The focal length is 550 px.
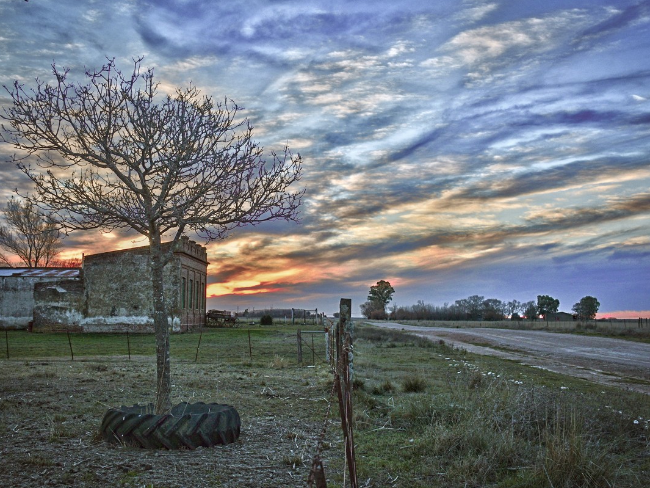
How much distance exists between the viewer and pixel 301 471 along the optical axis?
6.13 m

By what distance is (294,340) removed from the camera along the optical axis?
33.7m

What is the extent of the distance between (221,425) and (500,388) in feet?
18.2

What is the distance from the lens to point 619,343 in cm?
3219

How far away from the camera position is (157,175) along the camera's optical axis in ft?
29.0

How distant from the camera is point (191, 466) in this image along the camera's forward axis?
242 inches

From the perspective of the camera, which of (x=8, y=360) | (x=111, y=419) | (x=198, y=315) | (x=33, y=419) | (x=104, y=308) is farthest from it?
(x=198, y=315)

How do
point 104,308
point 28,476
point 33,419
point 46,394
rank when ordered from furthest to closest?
point 104,308, point 46,394, point 33,419, point 28,476

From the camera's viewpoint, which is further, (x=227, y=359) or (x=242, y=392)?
(x=227, y=359)

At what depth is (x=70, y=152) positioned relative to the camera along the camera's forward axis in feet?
26.9

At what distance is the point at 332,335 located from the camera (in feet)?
53.6

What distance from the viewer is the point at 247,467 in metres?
6.20

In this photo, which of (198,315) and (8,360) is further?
(198,315)

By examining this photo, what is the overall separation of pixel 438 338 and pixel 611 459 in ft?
115

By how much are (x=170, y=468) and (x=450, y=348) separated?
76.8 feet

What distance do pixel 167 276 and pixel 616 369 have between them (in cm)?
2853

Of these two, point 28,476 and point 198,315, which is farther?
point 198,315

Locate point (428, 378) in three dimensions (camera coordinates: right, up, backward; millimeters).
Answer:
(2630, -3423, -13978)

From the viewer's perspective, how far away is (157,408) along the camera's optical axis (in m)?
7.92

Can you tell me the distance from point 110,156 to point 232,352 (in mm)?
16931

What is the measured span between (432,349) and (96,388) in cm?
1936

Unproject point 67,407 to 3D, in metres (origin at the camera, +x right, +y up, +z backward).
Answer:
(-4.55, -2.89, -9.66)

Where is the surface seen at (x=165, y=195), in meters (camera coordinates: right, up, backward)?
(-2.50, 0.76, -8.59)
